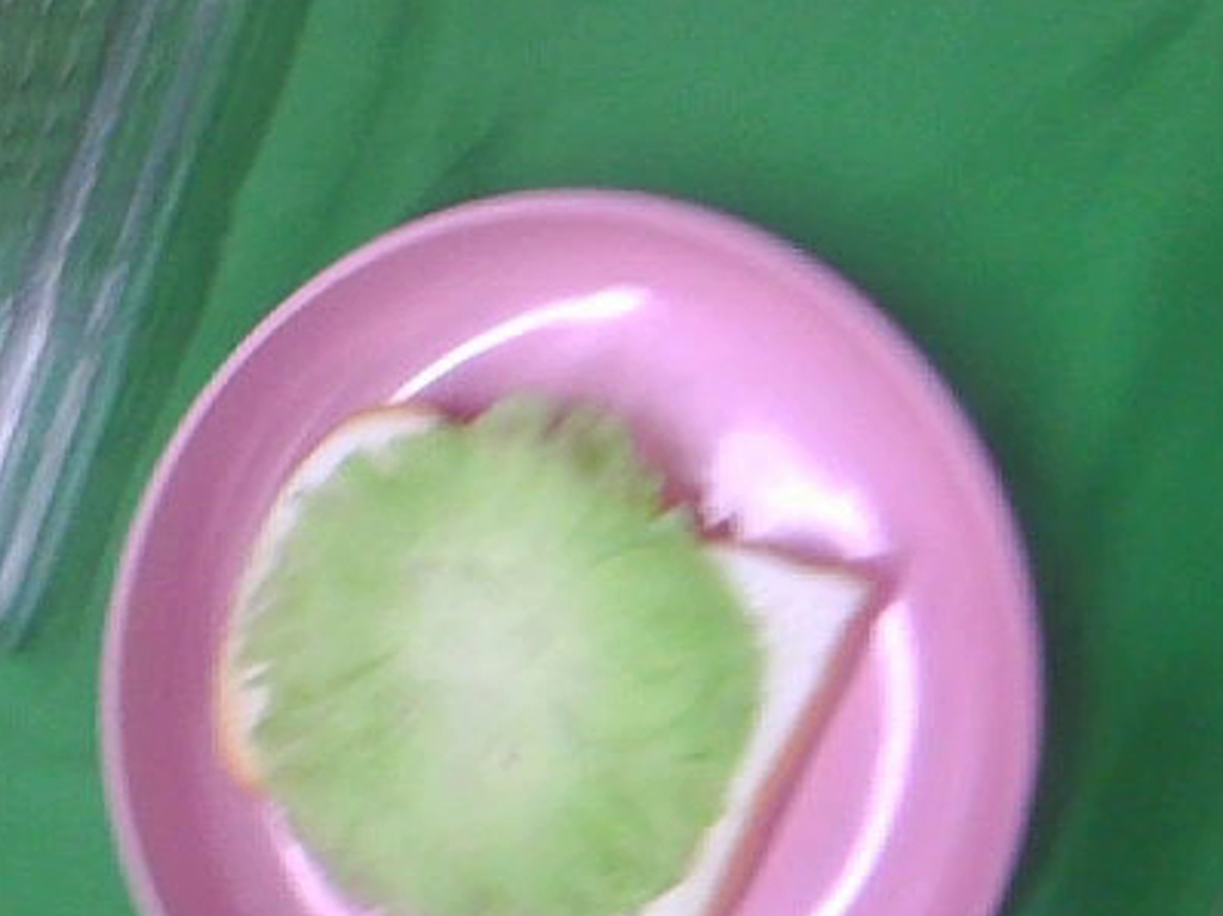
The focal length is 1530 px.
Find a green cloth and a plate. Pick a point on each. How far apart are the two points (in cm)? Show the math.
Green cloth: at (1196, 238), depth: about 31.1 cm
Plate: at (788, 407), depth: about 32.7 cm
Gap in the image plane: about 8.6 cm
Depth gap = 32.7 - 31.1 = 1.6 cm
Straight-line distance = sqrt(gap in the image plane^2 + depth gap^2) = sqrt(8.6^2 + 1.6^2) = 8.7 cm
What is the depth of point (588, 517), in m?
0.322
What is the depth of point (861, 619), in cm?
31.5
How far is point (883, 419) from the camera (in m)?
0.313
